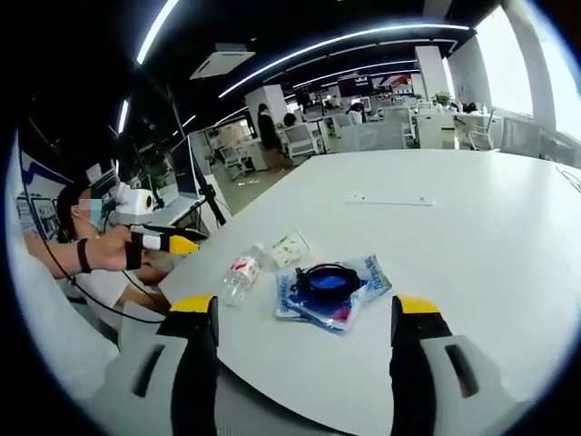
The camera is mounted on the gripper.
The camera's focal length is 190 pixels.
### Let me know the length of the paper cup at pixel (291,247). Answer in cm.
8.3cm

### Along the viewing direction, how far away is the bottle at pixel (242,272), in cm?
39.9cm

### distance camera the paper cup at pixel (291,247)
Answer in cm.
42.7cm

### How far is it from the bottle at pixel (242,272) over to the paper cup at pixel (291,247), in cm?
12.6cm

